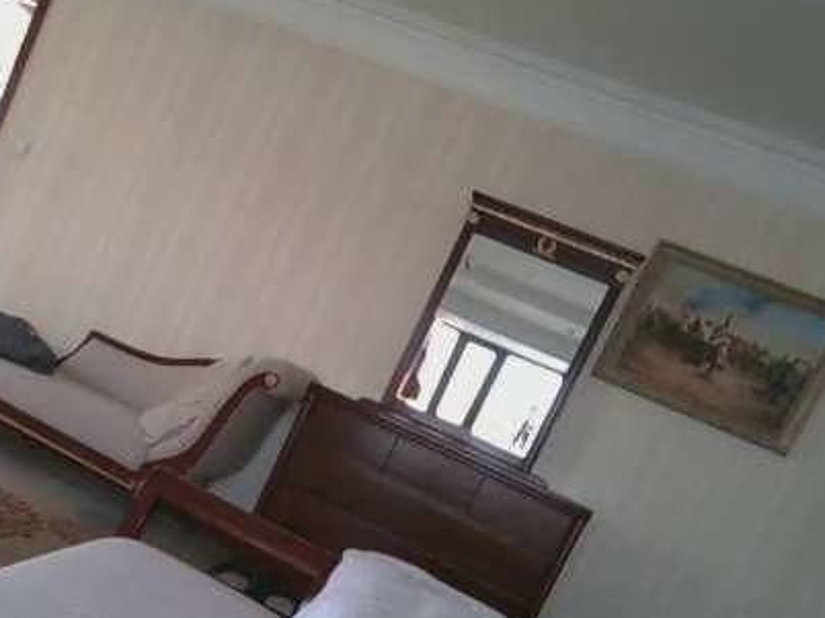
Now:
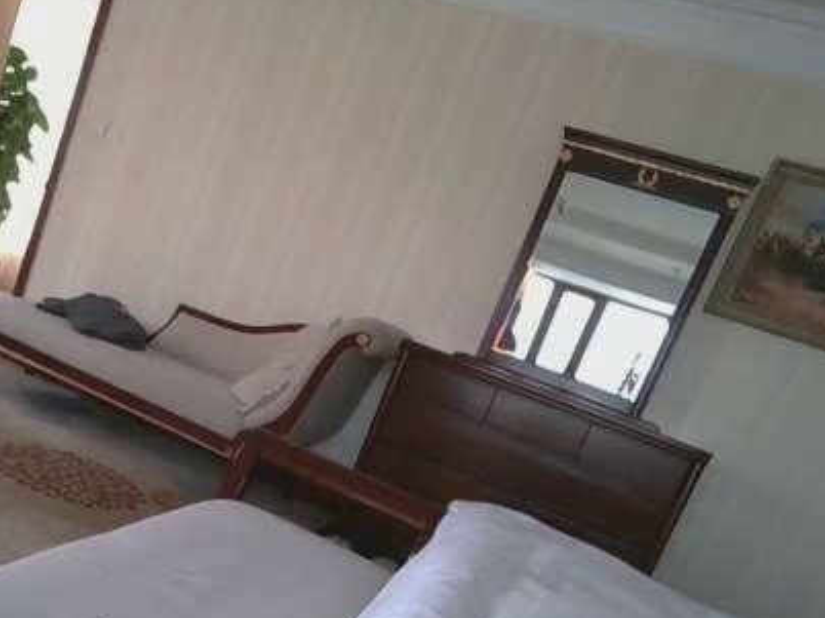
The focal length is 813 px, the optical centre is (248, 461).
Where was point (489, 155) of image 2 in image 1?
[402, 210]
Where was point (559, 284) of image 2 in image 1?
[463, 335]
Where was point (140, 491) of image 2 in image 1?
[38, 519]
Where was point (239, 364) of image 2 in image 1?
[148, 395]
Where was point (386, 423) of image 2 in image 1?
[290, 464]
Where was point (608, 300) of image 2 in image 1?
[508, 354]
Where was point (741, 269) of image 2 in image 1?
[626, 339]
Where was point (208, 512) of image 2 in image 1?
[108, 549]
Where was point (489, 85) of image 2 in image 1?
[405, 144]
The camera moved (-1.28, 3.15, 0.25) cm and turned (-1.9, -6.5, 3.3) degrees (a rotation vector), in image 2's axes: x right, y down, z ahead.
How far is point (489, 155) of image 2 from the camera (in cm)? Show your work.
Same point in image 1: (402, 210)
Lens distortion: small
Corrected for the turn = (402, 210) rotated by (1.9, 6.5, -3.3) degrees = (486, 161)
Disparity in y = 161 − 155 = 6 px, too small to triangulate
Depth by eye ≈ 341.4 cm
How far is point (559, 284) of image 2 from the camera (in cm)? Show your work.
Same point in image 1: (463, 335)
Lens distortion: small
Corrected for the turn = (463, 335) rotated by (1.9, 6.5, -3.3) degrees = (558, 287)
Disparity in y = 287 − 284 = 3 px, too small to triangulate
Depth by eye ≈ 332.7 cm
